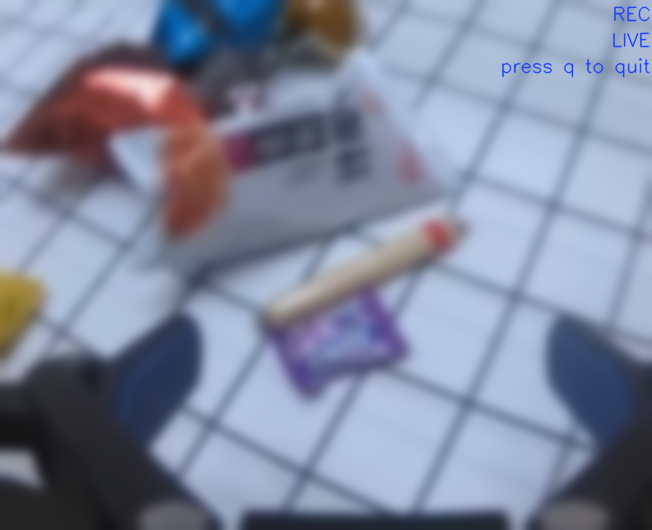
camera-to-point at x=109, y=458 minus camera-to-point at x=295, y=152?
-17.3 centimeters

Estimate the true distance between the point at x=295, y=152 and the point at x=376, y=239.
4.9 centimeters

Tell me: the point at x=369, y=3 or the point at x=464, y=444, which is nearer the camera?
The point at x=464, y=444

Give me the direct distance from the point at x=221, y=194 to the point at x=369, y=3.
17.3 centimeters

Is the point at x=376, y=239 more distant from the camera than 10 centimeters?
Yes

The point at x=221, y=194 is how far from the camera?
23.5 centimeters

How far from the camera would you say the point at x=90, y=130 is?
26.4 centimeters

